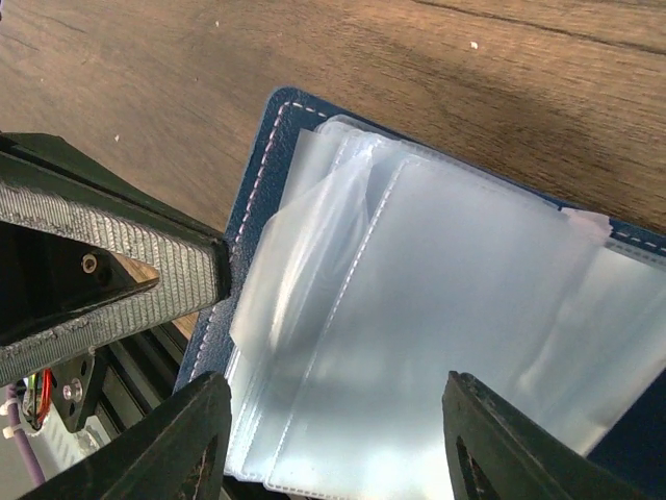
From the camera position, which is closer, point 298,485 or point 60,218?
point 60,218

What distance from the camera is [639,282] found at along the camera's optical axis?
0.320ft

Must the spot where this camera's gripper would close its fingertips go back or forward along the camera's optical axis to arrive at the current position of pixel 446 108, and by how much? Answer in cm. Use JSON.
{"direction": "forward", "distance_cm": 3.8}

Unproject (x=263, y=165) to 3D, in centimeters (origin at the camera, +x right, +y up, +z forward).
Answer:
(-1.6, 2.0, 9.5)

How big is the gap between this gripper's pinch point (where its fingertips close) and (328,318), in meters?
0.02

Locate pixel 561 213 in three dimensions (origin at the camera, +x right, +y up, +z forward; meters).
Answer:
(0.056, 0.009, 0.099)

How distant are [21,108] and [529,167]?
0.43 metres

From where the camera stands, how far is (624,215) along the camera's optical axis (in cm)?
10.5

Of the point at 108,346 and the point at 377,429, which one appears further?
the point at 108,346

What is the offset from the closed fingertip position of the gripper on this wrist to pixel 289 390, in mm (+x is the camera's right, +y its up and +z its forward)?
(-13, -3, 13)

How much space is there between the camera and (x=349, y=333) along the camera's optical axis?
10.4 centimetres

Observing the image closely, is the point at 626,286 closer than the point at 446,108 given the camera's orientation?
Yes

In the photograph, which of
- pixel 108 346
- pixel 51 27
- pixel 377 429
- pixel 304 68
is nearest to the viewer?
pixel 377 429

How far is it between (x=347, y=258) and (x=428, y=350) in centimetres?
3.5

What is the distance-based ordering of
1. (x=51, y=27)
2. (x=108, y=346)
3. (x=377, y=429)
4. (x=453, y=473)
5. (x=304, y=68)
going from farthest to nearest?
1. (x=51, y=27)
2. (x=108, y=346)
3. (x=304, y=68)
4. (x=377, y=429)
5. (x=453, y=473)

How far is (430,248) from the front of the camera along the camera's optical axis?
9.9cm

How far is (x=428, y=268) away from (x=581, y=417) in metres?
0.06

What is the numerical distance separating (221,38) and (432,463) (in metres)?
0.21

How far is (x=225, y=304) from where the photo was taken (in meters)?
0.11

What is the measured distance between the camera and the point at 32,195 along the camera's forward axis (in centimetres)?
9.2

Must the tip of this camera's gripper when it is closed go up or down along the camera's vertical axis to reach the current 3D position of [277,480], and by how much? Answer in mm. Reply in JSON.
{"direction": "down", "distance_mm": 32}

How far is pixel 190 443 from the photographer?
2.82 inches

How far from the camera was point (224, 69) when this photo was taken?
0.656 feet

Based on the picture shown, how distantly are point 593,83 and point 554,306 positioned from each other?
0.06 meters

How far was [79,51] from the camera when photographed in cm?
29.7

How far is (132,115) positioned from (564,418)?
0.27 m

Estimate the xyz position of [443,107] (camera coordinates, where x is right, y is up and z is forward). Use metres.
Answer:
(0.037, 0.047, 0.134)
